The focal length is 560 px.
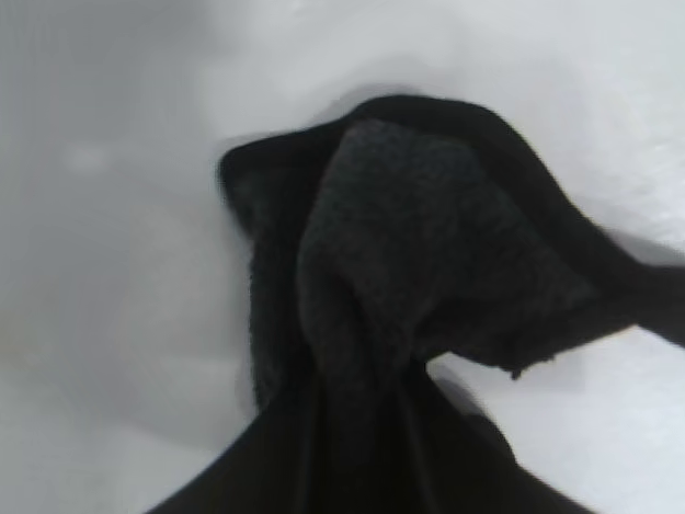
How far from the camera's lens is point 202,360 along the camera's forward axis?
15.6cm

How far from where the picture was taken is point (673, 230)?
137 millimetres

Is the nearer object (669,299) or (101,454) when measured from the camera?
(669,299)

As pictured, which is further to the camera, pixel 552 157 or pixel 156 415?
pixel 156 415

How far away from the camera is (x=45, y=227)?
6.12 inches

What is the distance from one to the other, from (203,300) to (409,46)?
0.280 feet

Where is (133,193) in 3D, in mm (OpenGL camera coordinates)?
(-56, 17, -151)

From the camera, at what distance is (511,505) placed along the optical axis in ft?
0.22

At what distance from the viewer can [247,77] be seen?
143mm

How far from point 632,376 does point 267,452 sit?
105 mm

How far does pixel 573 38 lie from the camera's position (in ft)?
0.44

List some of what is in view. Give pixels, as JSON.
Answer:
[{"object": "rag", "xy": [417, 258]}]

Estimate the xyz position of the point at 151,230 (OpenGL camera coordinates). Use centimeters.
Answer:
(-5.1, 0.7, -15.2)

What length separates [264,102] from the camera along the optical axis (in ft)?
0.47

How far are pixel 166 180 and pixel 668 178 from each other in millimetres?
126

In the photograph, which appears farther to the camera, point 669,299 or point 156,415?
point 156,415

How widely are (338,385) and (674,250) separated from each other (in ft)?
0.30

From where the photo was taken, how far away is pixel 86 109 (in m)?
0.15
